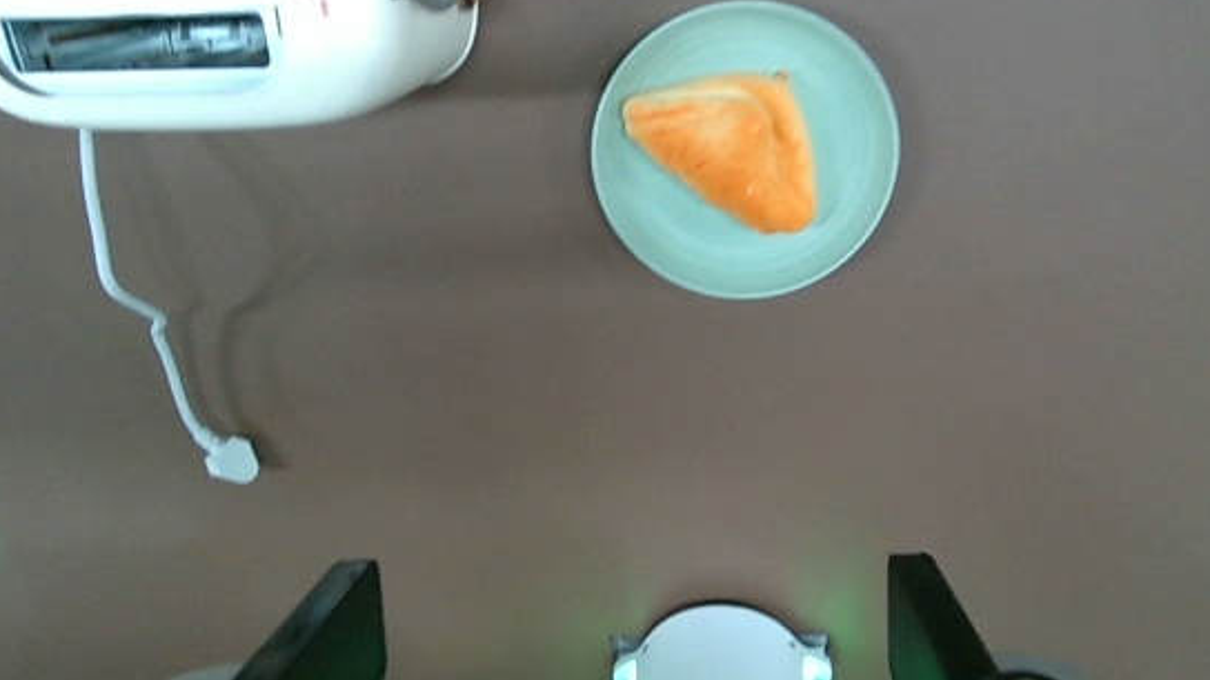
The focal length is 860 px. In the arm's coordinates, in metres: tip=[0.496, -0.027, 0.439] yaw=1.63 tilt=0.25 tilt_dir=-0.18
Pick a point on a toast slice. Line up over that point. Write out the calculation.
Toast slice: pixel (728, 132)
Spot straight below the gripper: (719, 106)
Gap right in the picture ~ 0.006 m
Gap up in the picture ~ -0.015 m
Picture right, in the arm's axes = (cos(yaw), sin(yaw)) = (cos(1.63), sin(1.63)) = (-0.059, 0.998)
Picture up, in the arm's axes = (-sin(yaw), cos(yaw)) = (-0.998, -0.059)
Move = gap right * picture right + gap up * picture up = 0.006 * (-0.059, 0.998) + (-0.015) * (-0.998, -0.059) = (0.015, 0.007) m
Goal = tip + move = (0.496, -0.027) + (0.015, 0.007) = (0.511, -0.020) m
Distance to move = sqrt(0.015**2 + 0.007**2) = 0.017 m
Lined up to begin with (within 0.02 m)? 0.017 < 0.02, so yes
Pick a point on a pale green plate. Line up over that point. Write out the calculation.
Pale green plate: pixel (675, 232)
Spot straight below the gripper: (719, 106)
Gap right in the picture ~ -0.034 m
Gap up in the picture ~ -0.093 m
Picture right, in the arm's axes = (cos(yaw), sin(yaw)) = (cos(1.63), sin(1.63)) = (-0.059, 0.998)
Picture up, in the arm's axes = (-sin(yaw), cos(yaw)) = (-0.998, -0.059)
Move = gap right * picture right + gap up * picture up = -0.034 * (-0.059, 0.998) + (-0.093) * (-0.998, -0.059) = (0.095, -0.028) m
Goal = tip + move = (0.496, -0.027) + (0.095, -0.028) = (0.591, -0.055) m
Distance to move = sqrt(0.095**2 + (-0.028)**2) = 0.099 m
Lined up to begin with (within 0.02 m)? 0.099 >= 0.02, so no
